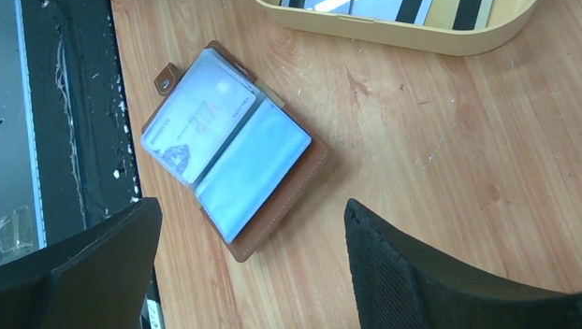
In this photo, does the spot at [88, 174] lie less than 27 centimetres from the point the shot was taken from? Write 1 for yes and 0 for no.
0
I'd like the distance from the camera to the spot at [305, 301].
It's about 28.6 centimetres away.
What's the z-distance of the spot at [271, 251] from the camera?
29.9 centimetres, roughly.
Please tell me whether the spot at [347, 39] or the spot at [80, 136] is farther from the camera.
The spot at [80, 136], I'd say.
